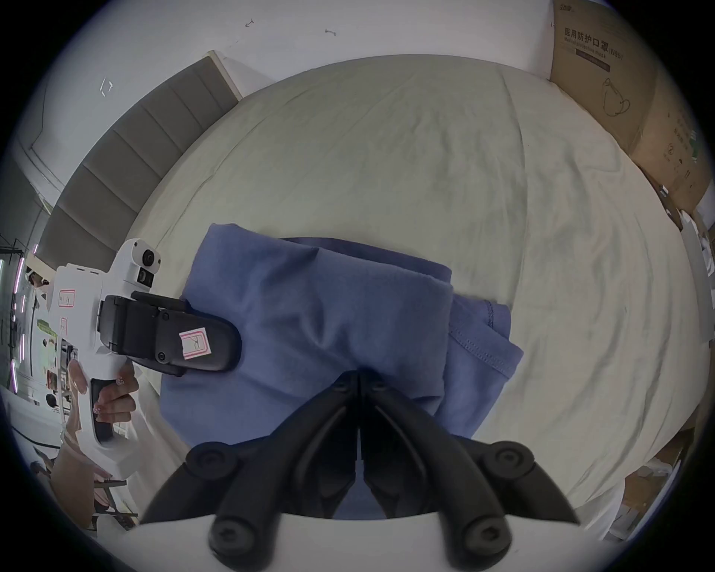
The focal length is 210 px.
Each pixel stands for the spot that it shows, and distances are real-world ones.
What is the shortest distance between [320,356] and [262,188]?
0.212 metres

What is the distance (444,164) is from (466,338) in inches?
6.52

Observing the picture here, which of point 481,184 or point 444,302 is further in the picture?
point 481,184

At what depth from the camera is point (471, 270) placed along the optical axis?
0.437ft

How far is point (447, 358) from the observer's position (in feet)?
0.361

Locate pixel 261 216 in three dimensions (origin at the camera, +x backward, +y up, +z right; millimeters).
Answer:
(-204, 75, -103)

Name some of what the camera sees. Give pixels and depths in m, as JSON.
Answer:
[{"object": "blue shirt", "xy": [318, 312], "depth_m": 0.128}]

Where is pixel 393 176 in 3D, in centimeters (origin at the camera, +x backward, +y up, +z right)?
(-18.2, 10.4, 3.4)

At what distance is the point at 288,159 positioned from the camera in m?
0.238

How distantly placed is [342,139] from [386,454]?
0.302m

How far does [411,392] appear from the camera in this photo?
0.100 meters

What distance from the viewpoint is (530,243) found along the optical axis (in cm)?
12.8

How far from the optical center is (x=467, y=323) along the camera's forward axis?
112 mm

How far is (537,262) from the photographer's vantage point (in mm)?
122

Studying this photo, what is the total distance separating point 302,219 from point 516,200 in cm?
19.8

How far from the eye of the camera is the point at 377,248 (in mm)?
152

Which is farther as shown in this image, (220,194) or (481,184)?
(220,194)
